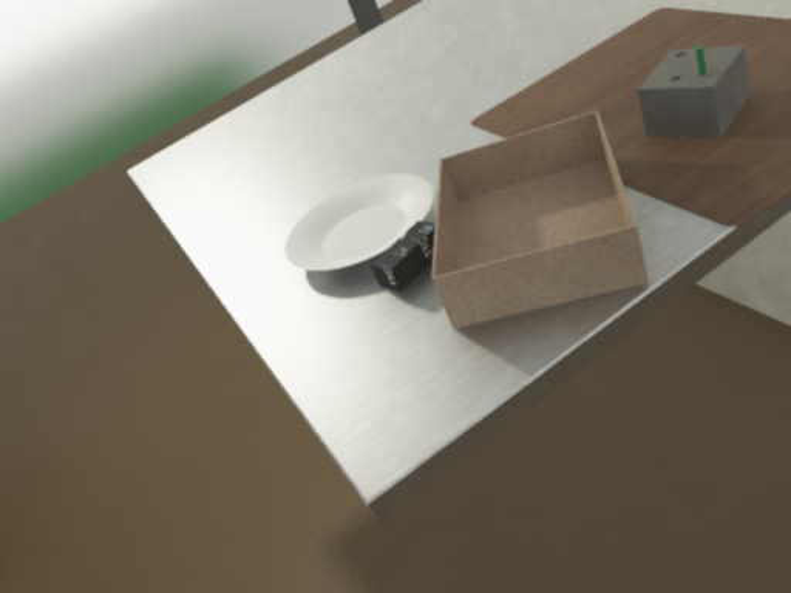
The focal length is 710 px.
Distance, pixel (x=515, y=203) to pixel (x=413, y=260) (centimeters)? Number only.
13.2
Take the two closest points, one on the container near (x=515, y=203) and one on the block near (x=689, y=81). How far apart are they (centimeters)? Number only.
4.8
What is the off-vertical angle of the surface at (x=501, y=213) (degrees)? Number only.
90
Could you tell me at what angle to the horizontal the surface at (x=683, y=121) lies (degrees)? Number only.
90
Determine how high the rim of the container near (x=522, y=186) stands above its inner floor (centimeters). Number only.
5.5
